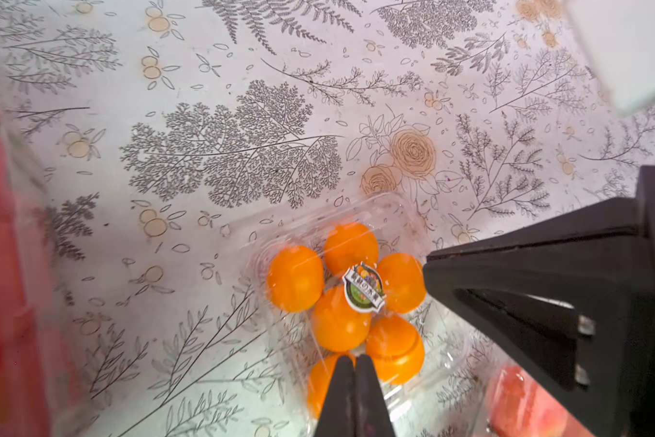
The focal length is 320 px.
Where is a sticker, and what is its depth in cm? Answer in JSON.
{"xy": [363, 289], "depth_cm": 17.0}
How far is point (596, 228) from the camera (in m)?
0.10
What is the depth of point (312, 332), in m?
0.18
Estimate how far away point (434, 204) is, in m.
0.24
